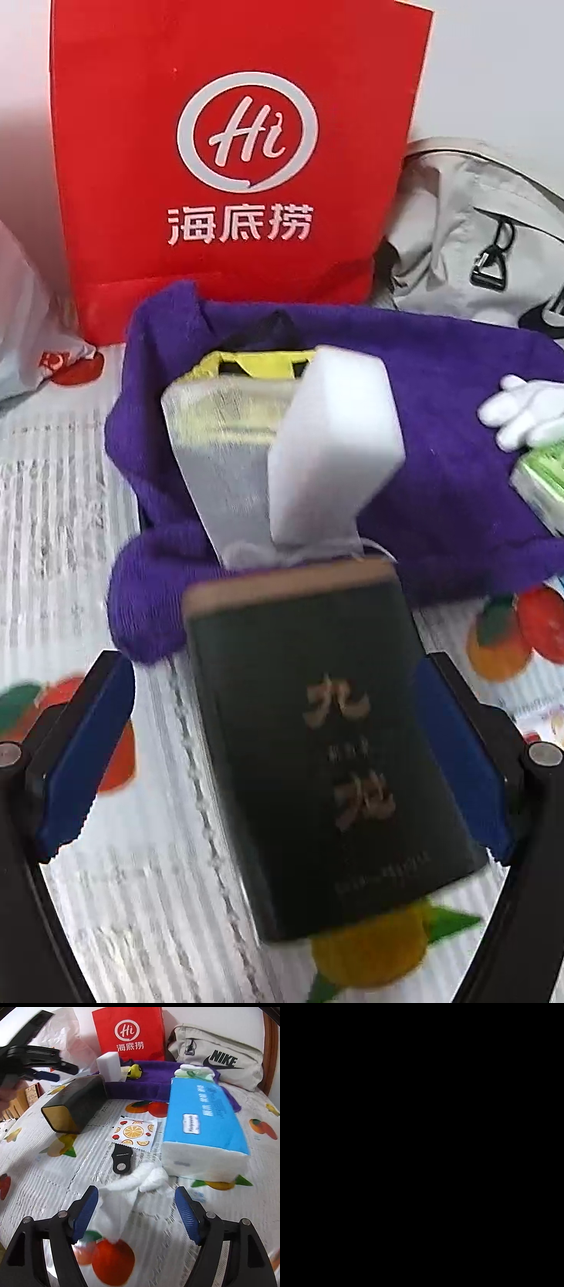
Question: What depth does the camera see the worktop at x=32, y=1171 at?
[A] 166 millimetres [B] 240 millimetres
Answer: [A]

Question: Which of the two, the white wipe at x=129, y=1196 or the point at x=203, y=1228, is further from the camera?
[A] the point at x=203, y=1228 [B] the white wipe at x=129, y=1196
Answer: [B]

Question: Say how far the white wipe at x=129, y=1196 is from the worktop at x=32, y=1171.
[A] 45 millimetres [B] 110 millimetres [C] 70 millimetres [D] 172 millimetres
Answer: [D]

